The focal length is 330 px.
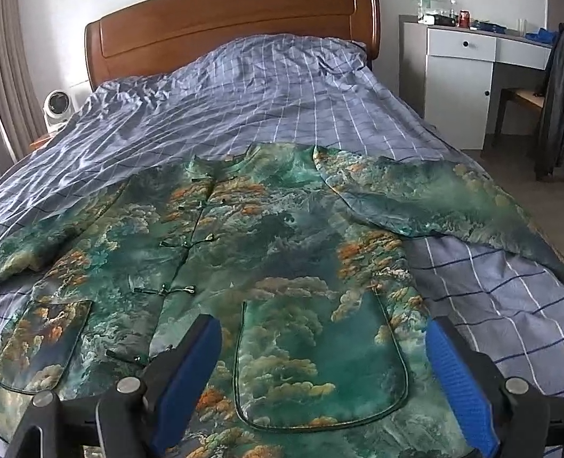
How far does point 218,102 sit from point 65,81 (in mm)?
1692

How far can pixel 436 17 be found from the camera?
1333mm

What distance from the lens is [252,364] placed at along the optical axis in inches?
9.99

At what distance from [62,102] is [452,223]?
249.0cm

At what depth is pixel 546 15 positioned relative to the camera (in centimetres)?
138.3

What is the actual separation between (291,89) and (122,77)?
3.623ft

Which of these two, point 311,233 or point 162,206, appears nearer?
point 311,233

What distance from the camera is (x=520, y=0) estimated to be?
137.4cm

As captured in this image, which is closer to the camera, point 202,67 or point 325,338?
point 325,338

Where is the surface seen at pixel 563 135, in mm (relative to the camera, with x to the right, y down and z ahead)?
(1373, -475, 1121)

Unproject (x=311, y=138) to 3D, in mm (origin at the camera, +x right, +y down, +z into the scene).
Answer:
(64, -207, 730)

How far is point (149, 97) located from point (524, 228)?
158.4 centimetres

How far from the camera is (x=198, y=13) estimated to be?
154.8cm

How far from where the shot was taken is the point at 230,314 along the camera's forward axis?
30.2 centimetres

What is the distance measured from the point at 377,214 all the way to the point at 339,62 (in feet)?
3.676

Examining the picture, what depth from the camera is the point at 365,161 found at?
1.703 ft

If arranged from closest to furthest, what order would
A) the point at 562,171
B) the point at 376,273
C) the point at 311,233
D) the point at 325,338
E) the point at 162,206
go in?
the point at 325,338
the point at 376,273
the point at 311,233
the point at 162,206
the point at 562,171

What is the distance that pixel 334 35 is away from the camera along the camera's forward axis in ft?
5.225

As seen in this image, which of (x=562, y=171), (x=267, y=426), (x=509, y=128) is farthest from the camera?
(x=509, y=128)

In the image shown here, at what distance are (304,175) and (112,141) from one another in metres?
0.779

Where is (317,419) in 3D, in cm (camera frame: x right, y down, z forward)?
(2.2, 13.9, 20.9)

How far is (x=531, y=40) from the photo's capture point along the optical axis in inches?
51.16
